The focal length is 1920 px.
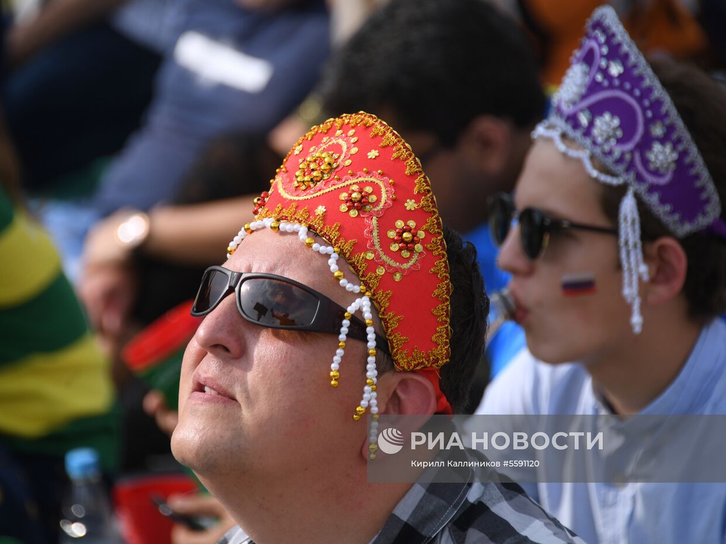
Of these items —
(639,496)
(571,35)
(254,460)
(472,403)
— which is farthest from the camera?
(571,35)

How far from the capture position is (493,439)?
5.21 m

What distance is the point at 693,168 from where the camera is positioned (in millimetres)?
4865

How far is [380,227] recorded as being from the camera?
11.6 ft

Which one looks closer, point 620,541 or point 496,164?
point 620,541

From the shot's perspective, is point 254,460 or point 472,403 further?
point 472,403

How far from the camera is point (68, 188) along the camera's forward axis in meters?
12.6

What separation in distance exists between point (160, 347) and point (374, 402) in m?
2.64

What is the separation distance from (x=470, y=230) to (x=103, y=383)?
1.69 metres

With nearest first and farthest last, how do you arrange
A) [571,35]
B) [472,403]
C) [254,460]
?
[254,460]
[472,403]
[571,35]

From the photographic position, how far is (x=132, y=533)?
239 inches

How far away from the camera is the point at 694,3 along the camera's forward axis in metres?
9.01

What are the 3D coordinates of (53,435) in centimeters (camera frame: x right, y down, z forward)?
(-116, 61, 717)

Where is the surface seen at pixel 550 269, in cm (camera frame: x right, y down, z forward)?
(49, -1, 500)

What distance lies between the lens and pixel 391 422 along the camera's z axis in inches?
140

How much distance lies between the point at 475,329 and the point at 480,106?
326cm

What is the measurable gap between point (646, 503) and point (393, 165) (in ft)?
4.70

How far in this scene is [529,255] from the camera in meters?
5.01

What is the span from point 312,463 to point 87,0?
30.8 feet

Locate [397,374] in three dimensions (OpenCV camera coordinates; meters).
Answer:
(0.06, 0.19, 3.56)

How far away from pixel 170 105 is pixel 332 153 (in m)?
7.26

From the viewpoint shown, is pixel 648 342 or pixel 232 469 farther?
pixel 648 342

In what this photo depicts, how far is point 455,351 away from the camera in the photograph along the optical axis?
3.73 m
